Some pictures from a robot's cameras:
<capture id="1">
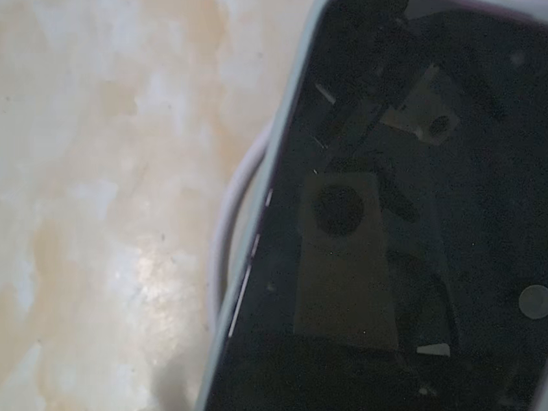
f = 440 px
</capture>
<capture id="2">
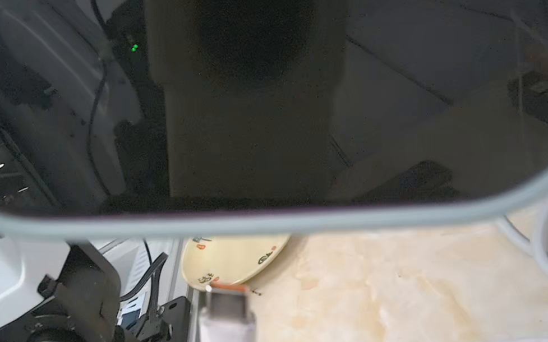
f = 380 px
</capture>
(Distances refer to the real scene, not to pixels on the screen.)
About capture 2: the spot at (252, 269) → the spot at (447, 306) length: 16.4 cm
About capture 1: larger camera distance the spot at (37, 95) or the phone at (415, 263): the spot at (37, 95)
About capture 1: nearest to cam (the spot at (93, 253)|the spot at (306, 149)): the spot at (306, 149)
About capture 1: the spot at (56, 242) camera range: 12.5 cm
